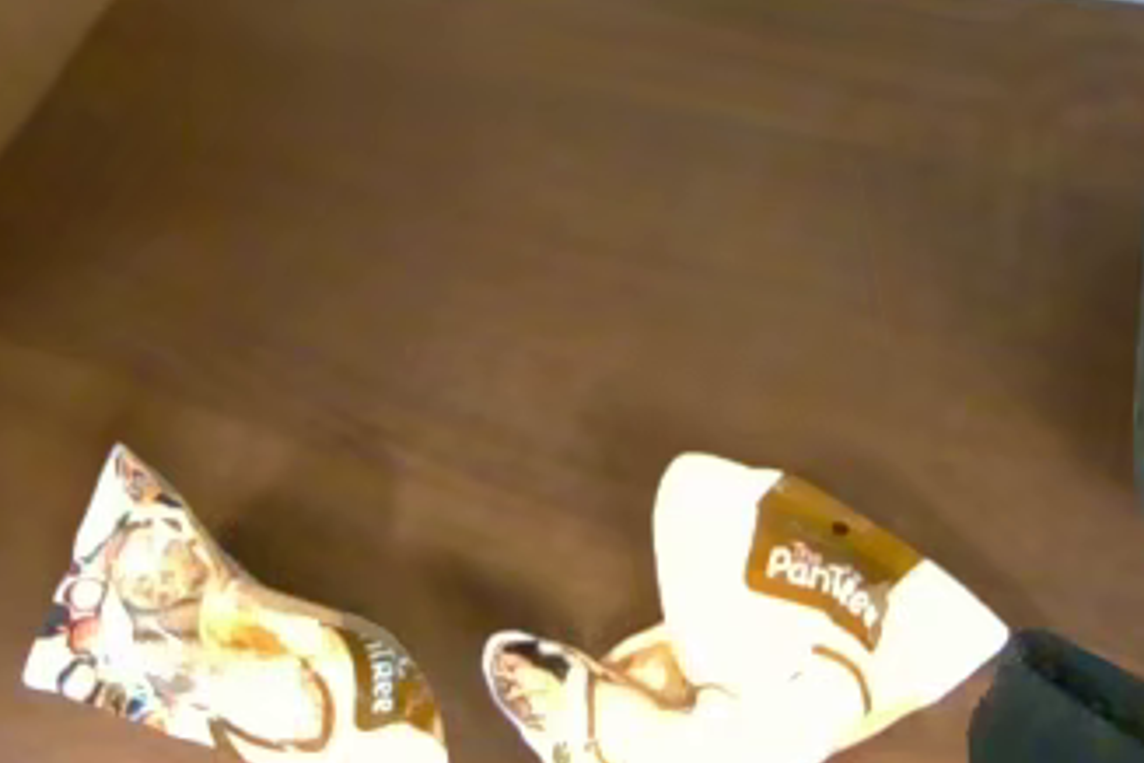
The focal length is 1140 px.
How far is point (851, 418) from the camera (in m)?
0.554
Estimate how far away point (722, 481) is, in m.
0.483
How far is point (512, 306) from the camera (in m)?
0.622
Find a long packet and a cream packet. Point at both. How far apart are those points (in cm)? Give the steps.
Long packet: at (820, 631), depth ≈ 46.0 cm
Cream packet: at (232, 666), depth ≈ 48.9 cm
Offset in the image plane ≈ 24.4 cm
Depth offset = 48.9 − 46.0 = 2.9 cm
Straight-line distance = √(offset in the image plane² + depth offset²) = √(24.4² + 2.9²) = 24.6 cm
